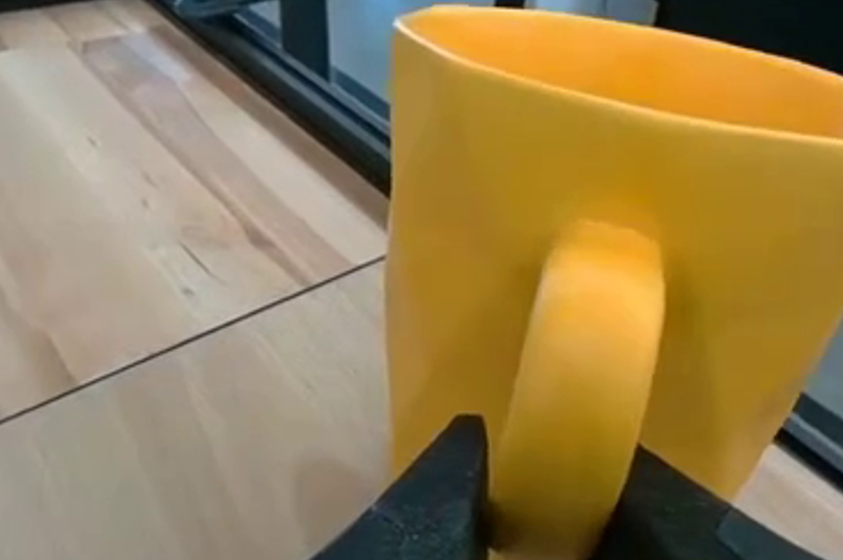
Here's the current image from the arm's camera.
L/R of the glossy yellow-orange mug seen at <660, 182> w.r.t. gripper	right
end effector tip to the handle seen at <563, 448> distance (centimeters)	3.0
